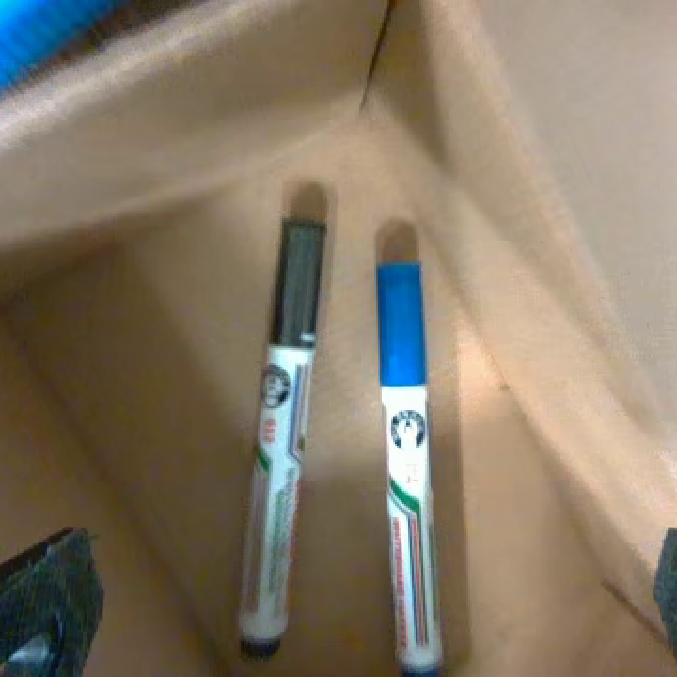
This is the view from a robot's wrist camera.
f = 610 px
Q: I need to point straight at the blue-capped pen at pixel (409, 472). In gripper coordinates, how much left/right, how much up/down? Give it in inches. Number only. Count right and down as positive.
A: 0.3, 1.9
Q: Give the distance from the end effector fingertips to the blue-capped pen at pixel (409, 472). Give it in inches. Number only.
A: 4.0
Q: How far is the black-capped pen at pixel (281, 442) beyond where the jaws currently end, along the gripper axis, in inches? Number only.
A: 3.5
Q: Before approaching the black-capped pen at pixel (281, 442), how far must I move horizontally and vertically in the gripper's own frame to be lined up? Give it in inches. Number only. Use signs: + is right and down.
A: -1.3, 1.5
